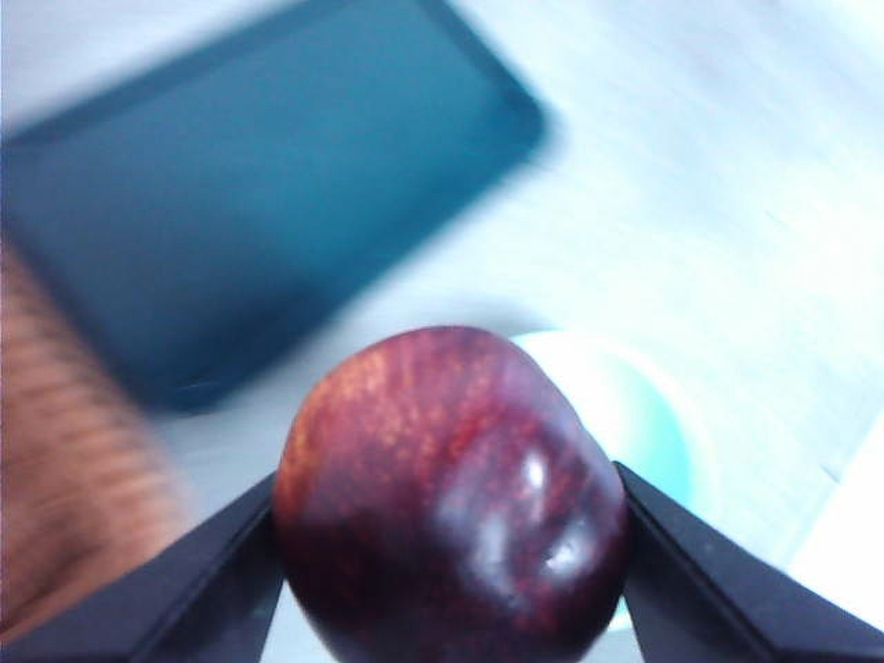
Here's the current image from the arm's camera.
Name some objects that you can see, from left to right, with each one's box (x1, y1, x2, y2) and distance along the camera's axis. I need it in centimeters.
1. brown basket: [0, 242, 184, 641]; 24.0 cm
2. dark blue tray: [3, 0, 543, 409]; 30.3 cm
3. turquoise bowl: [512, 332, 715, 519]; 33.3 cm

